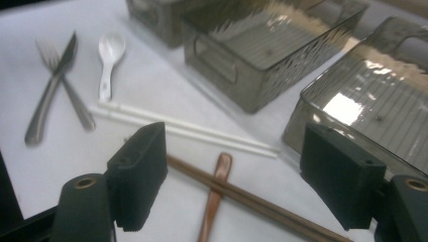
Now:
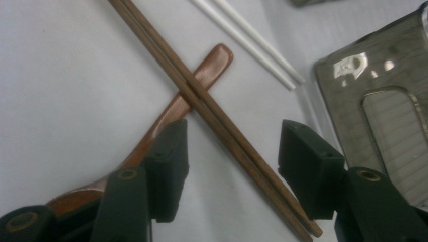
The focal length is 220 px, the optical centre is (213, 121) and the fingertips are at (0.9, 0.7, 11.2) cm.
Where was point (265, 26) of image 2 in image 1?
[242, 131]
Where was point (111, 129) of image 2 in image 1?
[181, 230]
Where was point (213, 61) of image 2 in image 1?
[221, 163]
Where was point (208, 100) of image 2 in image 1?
[229, 186]
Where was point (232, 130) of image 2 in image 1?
[253, 197]
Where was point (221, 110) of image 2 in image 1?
[240, 189]
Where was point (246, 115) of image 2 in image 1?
[257, 185]
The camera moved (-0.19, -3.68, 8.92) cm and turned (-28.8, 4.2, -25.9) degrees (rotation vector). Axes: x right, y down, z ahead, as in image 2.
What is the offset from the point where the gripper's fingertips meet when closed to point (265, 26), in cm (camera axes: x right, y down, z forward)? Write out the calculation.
In image 1: (242, 131)
Lens distortion: small, but the parallax is too slight for a reliable depth
Depth by eye ≈ 16.8 cm
Right of the camera = (x − centre x) × depth / focal length = (265 − 213) × 16.8 / 220 = 4.0 cm
Down from the camera = (y − centre y) × depth / focal length = (26 − 121) × 16.8 / 220 = -7.3 cm
Offset = (right, down, depth) − fingertips = (4.0, -7.3, 16.8) − (0.9, 0.7, 11.2) = (3.1, -8.0, 5.6) cm
Would closing now pinch that exact spot? no
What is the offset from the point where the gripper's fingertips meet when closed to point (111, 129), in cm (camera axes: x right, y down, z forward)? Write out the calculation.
In image 1: (181, 230)
Lens distortion: small
With the camera's turn undone = (181, 230) rotated by (28.8, -4.2, 25.9) degrees = (150, 90)
Parallax in x = 150 − 111 = 39 px
Pixels from centre = 150 − 213 = -63 px
Depth = (focal length × move right − pixels from centre × move ahead) / parallax = (220 × (-0.19) − (-63) × 8.92) / 39 = (-41.8 − (-561.96)) / 39 = 520.16 / 39 = 13.3 cm
Right of the camera = (x − centre x) × depth / focal length = (111 − 213) × 13.3 / 220 = -6.2 cm
Down from the camera = (y − centre y) × depth / focal length = (129 − 121) × 13.3 / 220 = 0.5 cm
Offset = (right, down, depth) − fingertips = (-6.2, 0.5, 13.3) − (0.9, 0.7, 11.2) = (-7.1, -0.2, 2.1) cm
Would closing now pinch that exact spot? no
